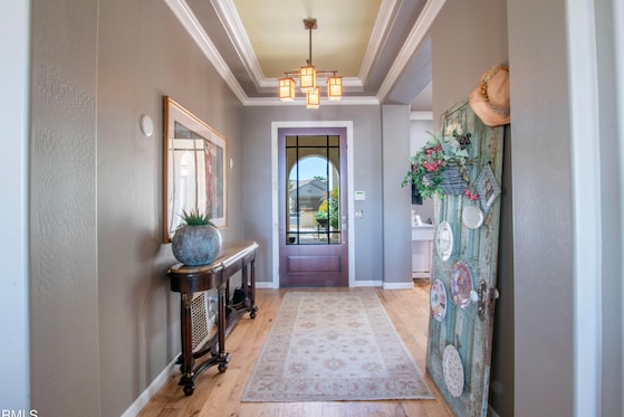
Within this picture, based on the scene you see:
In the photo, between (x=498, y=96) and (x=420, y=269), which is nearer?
(x=498, y=96)

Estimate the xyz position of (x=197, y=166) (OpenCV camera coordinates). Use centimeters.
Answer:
(-101, -38, 270)

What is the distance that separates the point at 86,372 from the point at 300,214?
3.53 m

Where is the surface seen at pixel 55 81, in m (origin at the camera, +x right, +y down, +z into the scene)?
(-0.88, -0.44, 1.04)

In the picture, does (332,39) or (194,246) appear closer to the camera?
(194,246)

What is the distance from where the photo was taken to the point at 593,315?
80 cm

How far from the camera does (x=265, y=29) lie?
9.76 feet

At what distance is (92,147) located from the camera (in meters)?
1.24

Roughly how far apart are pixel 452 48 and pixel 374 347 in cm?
240

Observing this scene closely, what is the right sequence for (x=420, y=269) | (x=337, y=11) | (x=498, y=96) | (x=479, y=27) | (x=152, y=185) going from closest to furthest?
1. (x=498, y=96)
2. (x=479, y=27)
3. (x=152, y=185)
4. (x=337, y=11)
5. (x=420, y=269)

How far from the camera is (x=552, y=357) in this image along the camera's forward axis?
2.90 ft

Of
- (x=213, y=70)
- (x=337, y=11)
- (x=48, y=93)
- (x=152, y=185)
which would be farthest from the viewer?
(x=213, y=70)

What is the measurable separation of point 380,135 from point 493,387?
11.7 ft

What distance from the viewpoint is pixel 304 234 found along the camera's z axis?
4.63m

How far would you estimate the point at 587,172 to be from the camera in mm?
783

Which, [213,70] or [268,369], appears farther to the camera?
[213,70]

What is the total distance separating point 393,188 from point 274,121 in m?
2.05

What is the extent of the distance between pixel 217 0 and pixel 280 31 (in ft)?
2.68

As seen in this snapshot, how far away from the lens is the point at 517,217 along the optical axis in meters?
1.05

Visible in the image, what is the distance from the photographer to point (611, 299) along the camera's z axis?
2.60 ft

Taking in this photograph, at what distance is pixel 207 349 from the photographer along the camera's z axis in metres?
2.39

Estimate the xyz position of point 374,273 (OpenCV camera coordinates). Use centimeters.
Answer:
(94, 96, 462)

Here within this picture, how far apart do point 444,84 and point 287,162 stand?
2.79 m
